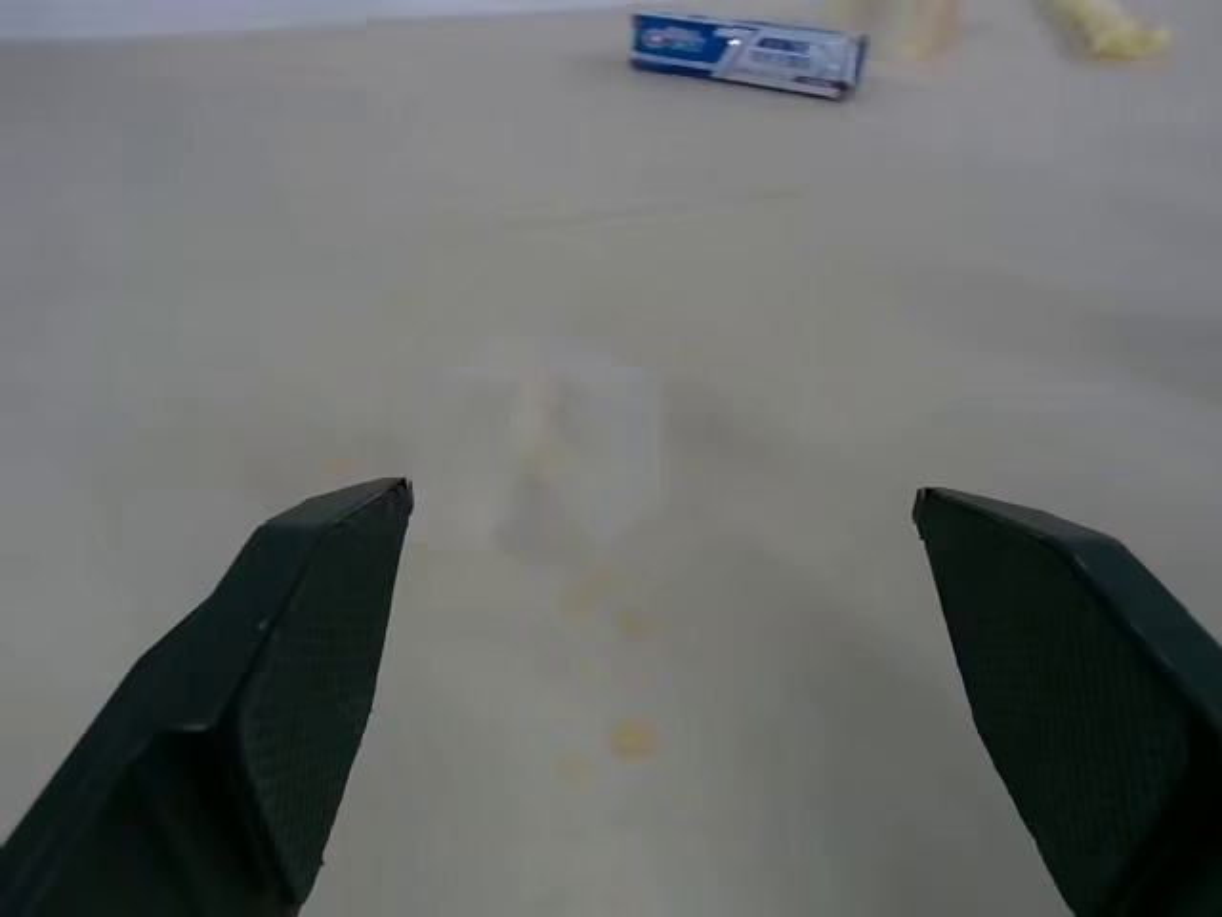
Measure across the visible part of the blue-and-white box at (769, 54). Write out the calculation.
Actual size ≈ 13.3 cm
Opposite edges: (632, 34), (862, 69)
Size in pixels = sqrt((862 - 632)^2 + (69 - 34)^2) = 233 px
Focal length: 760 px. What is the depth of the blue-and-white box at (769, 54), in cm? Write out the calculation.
Distance from the camera = focal length * actual size / size in pixels = 760 * 13.3 / 233 = 43.4 cm
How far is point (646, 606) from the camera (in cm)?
14.4
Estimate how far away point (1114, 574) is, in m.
0.07
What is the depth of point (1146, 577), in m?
0.07
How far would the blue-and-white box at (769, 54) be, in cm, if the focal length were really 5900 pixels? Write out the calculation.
Distance from the camera = focal length * actual size / size in pixels = 5900 * 13.3 / 233 = 336.8 cm
